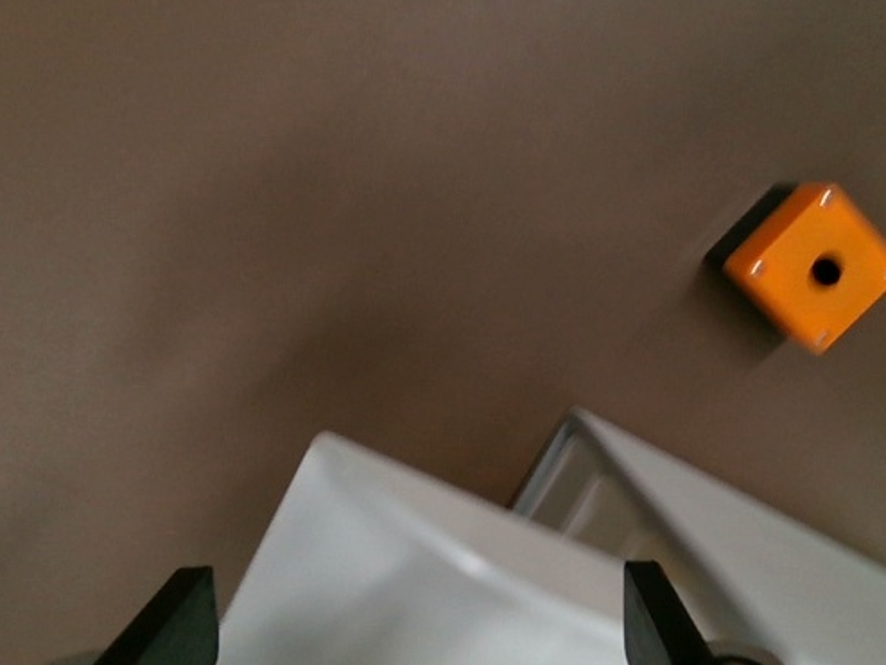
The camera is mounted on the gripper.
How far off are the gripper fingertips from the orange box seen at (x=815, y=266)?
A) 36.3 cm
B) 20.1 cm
A
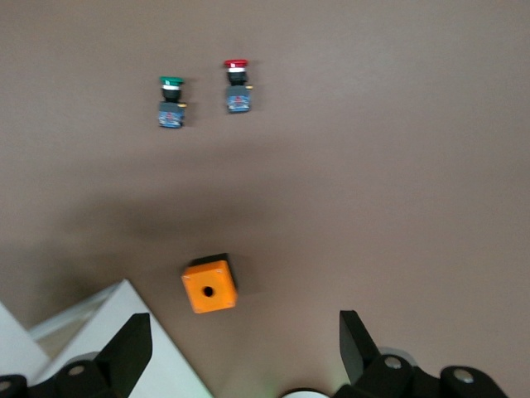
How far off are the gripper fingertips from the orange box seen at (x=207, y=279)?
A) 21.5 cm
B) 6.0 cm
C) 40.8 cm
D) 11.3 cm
C
